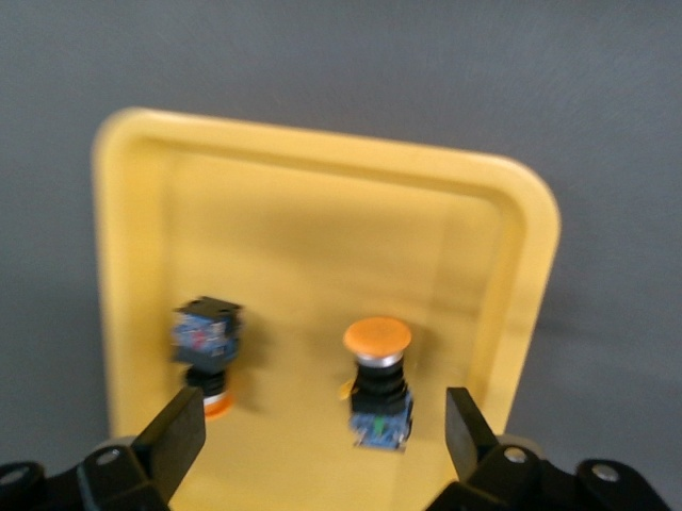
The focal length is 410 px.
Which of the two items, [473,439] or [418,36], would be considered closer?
[473,439]

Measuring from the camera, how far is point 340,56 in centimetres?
22.9

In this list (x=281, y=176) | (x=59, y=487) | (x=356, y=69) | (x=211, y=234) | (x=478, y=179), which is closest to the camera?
(x=59, y=487)

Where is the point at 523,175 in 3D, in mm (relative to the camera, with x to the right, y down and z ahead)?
(85, -39, 194)

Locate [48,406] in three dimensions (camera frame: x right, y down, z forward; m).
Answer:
(-0.268, 0.135, 0.370)

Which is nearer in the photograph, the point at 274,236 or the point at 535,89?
the point at 535,89

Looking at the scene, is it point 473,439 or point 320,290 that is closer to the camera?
point 473,439

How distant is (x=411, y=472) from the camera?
28.5 cm

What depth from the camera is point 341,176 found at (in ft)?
0.795

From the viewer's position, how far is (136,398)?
30.5cm

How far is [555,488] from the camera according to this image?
0.324 feet

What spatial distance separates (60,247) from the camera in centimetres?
32.0

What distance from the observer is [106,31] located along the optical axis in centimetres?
26.3

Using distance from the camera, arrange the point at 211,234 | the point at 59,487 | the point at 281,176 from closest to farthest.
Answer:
the point at 59,487 → the point at 281,176 → the point at 211,234

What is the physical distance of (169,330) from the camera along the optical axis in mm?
306

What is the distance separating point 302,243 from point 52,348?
255mm

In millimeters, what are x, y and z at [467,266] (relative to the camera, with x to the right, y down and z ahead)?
(71, 6, 238)

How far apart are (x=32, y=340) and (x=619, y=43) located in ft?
1.527

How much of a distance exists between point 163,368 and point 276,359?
96 millimetres

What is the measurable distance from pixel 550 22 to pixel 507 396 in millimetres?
193

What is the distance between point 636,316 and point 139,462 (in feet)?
0.797

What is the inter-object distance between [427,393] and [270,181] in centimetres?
16.9

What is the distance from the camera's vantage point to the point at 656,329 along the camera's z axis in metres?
0.221
